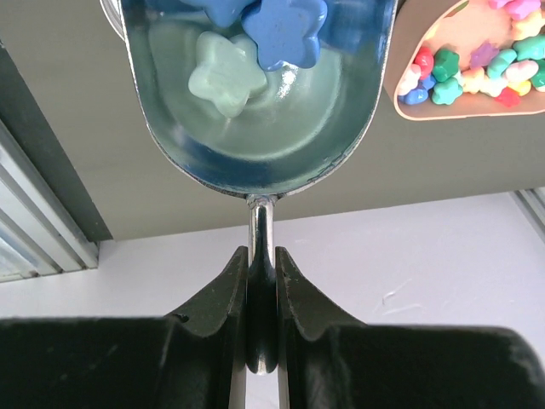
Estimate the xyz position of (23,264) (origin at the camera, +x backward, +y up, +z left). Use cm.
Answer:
(-40.1, -6.9, 30.3)

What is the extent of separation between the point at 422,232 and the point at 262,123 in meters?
0.51

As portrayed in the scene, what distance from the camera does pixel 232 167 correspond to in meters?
0.11

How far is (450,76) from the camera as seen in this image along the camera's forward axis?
26.6 centimetres

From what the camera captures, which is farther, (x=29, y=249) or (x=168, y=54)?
(x=29, y=249)

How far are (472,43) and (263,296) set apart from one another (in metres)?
0.28

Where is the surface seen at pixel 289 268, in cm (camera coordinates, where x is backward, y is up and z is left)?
(-11.3, -2.1, -0.6)

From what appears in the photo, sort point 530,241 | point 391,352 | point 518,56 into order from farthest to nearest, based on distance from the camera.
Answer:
point 530,241 > point 518,56 > point 391,352

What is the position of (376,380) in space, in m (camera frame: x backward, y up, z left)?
(-0.031, -0.016, -0.010)

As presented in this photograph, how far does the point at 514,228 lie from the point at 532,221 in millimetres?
43

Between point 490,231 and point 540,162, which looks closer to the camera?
point 540,162

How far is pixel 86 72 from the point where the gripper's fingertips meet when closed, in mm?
181

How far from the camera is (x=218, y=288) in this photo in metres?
0.10

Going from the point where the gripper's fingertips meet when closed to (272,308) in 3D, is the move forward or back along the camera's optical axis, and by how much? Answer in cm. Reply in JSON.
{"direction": "back", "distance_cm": 4.8}

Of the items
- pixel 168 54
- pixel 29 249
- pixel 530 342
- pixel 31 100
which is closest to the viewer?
pixel 168 54

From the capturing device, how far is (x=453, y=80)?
26.7 cm

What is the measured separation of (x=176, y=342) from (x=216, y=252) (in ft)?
1.48

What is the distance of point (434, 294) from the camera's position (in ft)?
1.61

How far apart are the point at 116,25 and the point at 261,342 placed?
0.637 feet

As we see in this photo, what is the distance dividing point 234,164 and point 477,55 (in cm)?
26.6

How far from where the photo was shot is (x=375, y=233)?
0.53 metres

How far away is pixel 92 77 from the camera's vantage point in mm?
227

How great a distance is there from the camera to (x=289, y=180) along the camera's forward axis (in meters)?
0.11

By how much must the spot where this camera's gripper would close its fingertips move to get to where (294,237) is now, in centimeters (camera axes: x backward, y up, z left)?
(-36.0, -2.5, -3.7)

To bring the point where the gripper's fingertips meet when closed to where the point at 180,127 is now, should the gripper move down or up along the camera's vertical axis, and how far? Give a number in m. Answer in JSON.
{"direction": "up", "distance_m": 0.045}

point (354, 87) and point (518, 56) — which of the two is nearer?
point (354, 87)

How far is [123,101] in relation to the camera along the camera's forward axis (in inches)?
9.77
